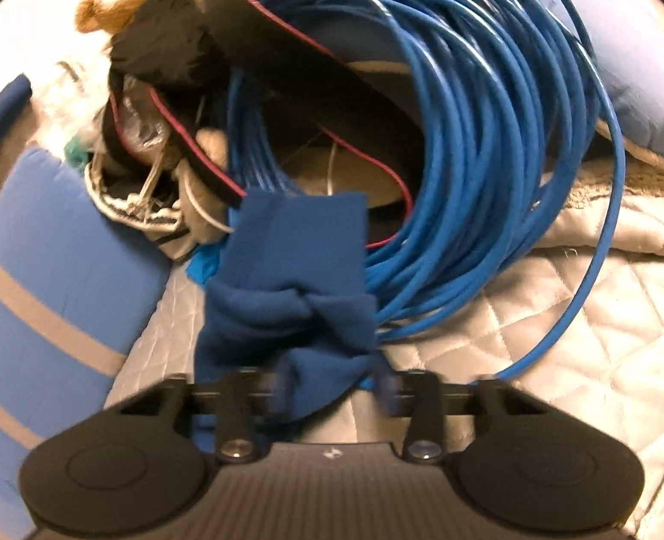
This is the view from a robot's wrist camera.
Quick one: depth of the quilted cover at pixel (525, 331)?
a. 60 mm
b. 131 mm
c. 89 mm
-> b
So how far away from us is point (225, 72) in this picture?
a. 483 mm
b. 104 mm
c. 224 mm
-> c
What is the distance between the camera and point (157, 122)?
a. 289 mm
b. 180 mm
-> a
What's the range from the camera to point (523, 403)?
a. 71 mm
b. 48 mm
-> a
